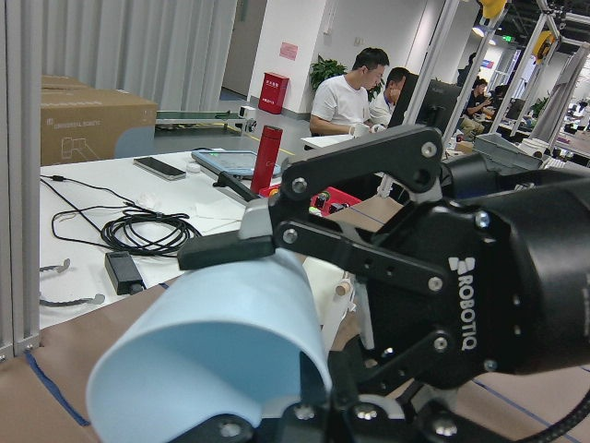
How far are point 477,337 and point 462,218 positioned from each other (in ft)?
0.165

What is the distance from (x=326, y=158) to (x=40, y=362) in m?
0.531

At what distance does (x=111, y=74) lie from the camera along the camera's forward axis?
3.677m

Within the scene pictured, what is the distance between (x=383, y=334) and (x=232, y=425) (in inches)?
3.34

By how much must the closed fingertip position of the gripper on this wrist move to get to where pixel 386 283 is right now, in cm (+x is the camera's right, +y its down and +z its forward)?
(2.1, -3.5, 0.1)

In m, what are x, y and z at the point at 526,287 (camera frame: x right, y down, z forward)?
(0.080, 0.022, 0.150)

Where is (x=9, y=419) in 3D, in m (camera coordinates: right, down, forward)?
(-0.306, 0.209, 0.452)

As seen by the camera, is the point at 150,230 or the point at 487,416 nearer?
the point at 487,416

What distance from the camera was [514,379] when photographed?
0.745 metres

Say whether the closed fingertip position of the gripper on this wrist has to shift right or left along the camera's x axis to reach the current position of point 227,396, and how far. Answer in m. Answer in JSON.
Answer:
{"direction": "left", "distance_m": 0.043}

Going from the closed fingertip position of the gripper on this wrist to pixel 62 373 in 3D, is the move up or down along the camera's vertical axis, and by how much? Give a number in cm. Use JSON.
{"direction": "down", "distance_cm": 12.5}

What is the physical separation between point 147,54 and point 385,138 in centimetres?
424.5

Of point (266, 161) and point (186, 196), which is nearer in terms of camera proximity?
point (186, 196)

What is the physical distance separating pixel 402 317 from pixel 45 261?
0.842 meters

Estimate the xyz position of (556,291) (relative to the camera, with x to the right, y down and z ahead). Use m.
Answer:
(0.088, 0.023, 0.145)

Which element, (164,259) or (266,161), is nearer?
(164,259)

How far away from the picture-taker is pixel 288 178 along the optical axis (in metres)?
0.154

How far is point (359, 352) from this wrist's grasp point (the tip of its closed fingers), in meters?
0.031

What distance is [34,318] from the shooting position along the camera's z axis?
52.0 centimetres

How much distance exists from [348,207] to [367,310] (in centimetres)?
126.5

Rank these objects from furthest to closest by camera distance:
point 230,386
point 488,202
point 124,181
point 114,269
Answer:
point 124,181 → point 114,269 → point 230,386 → point 488,202

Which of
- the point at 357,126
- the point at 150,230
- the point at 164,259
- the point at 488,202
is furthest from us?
the point at 357,126

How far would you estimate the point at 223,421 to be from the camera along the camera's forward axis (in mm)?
106

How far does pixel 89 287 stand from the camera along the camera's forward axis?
0.790m

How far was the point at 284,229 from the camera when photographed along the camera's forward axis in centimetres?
15.9

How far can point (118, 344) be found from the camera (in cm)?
14.8

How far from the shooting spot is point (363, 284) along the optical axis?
0.551 ft
